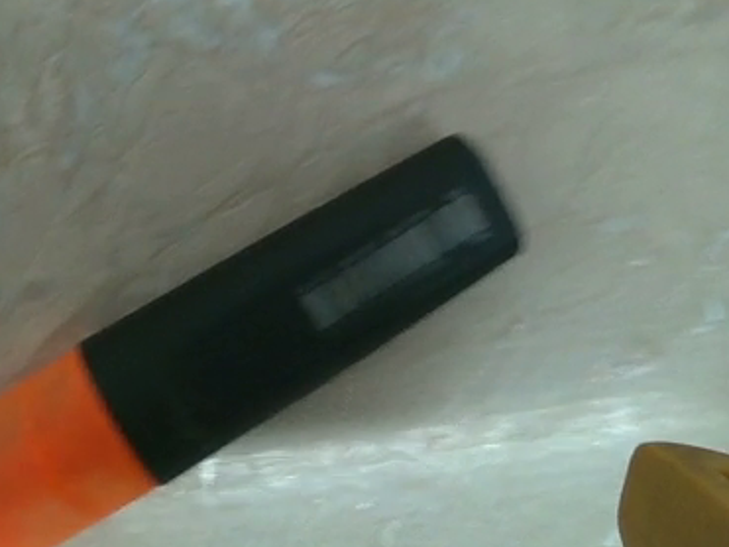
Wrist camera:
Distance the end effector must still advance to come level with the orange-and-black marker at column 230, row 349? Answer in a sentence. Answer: To be level with the orange-and-black marker at column 230, row 349, the gripper must still advance 0.029m.
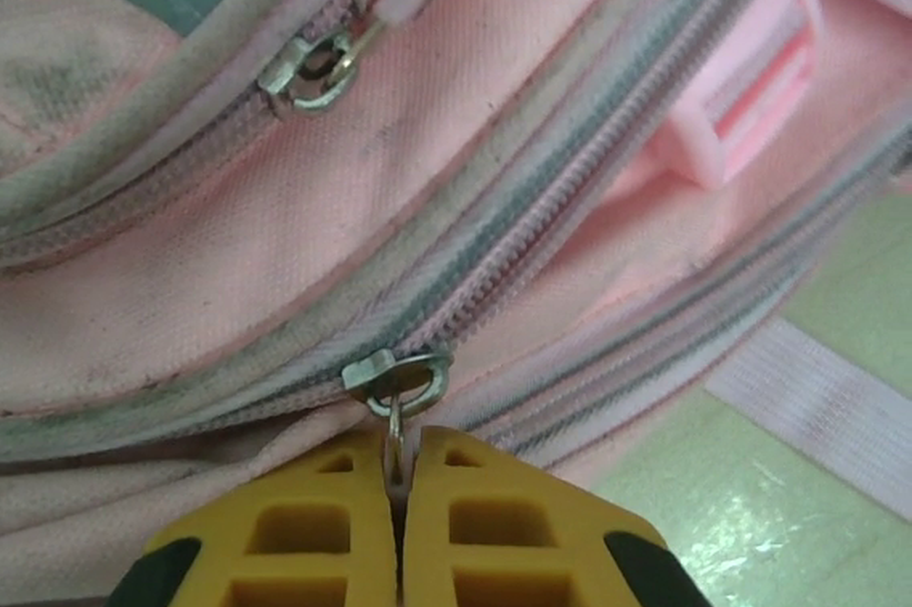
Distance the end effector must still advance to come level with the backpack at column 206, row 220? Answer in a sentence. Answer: To be level with the backpack at column 206, row 220, the gripper must still advance 0.005m.
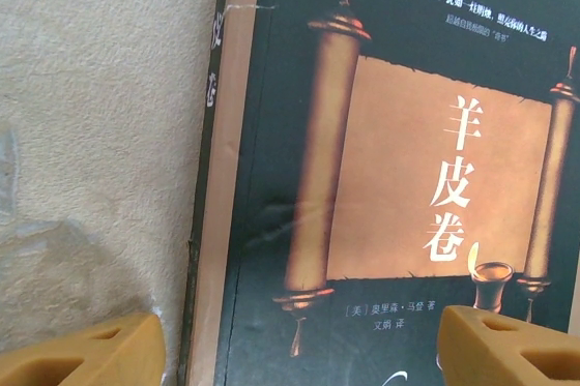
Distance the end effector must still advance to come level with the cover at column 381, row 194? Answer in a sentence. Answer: To be level with the cover at column 381, row 194, the gripper must still advance 0.027m.
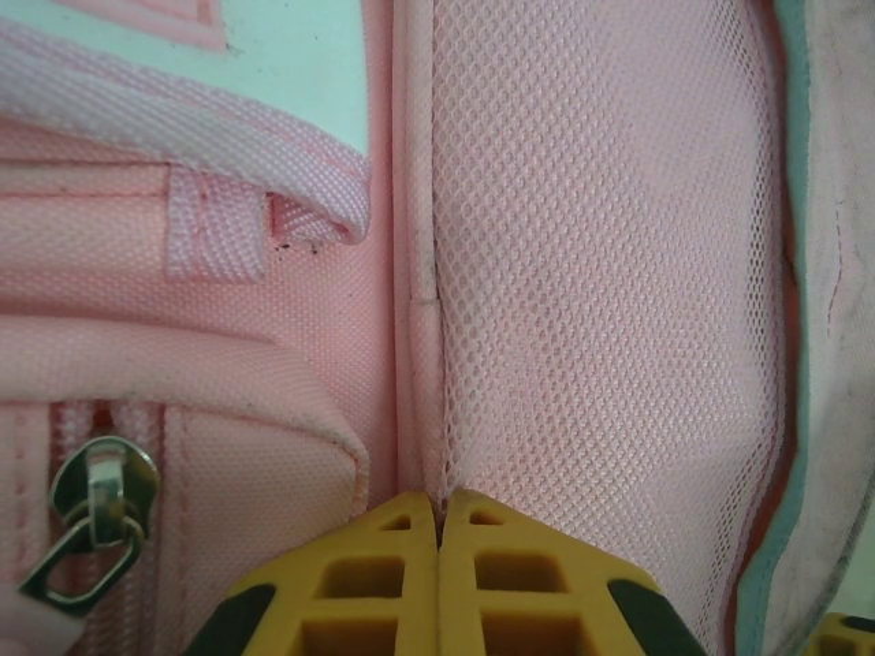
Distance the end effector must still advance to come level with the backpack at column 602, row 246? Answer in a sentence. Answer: To be level with the backpack at column 602, row 246, the gripper must still advance 0.032m.
